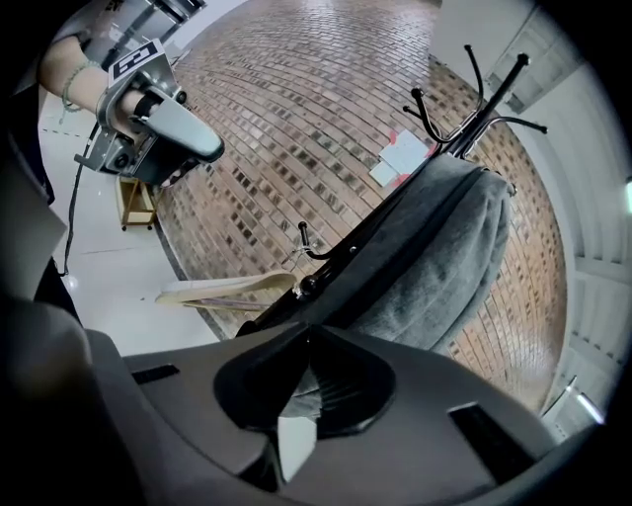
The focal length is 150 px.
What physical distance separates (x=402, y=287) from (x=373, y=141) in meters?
0.727

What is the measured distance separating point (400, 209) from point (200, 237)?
107.7 cm

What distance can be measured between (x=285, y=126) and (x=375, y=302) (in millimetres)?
891

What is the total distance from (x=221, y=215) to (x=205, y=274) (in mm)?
405

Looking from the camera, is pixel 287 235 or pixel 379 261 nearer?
pixel 379 261

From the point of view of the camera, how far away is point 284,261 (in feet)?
2.295

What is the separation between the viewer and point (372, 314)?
0.289ft

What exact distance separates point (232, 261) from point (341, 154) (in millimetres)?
784

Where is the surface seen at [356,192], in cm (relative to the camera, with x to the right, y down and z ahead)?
(18.1, -25.2, 60.0)

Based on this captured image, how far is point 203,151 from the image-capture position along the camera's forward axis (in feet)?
0.357

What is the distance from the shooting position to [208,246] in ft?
2.674

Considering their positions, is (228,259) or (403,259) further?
(228,259)

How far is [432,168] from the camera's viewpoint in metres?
0.102

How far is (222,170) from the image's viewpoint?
0.739 meters

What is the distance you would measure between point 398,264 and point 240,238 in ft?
2.648

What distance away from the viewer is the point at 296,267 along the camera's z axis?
0.693 metres

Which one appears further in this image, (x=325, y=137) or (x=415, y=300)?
(x=325, y=137)

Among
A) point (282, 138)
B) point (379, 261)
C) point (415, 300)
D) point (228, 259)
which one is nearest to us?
point (415, 300)

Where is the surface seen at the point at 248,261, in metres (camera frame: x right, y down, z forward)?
(-0.353, 0.056, 0.755)

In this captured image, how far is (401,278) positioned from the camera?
0.275 ft

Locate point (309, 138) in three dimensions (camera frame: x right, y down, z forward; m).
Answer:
(-0.024, -0.538, 0.617)

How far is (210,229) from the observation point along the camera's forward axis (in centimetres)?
79.8

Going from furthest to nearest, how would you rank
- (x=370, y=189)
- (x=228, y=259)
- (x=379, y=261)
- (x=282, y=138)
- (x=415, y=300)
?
(x=228, y=259) → (x=282, y=138) → (x=370, y=189) → (x=379, y=261) → (x=415, y=300)
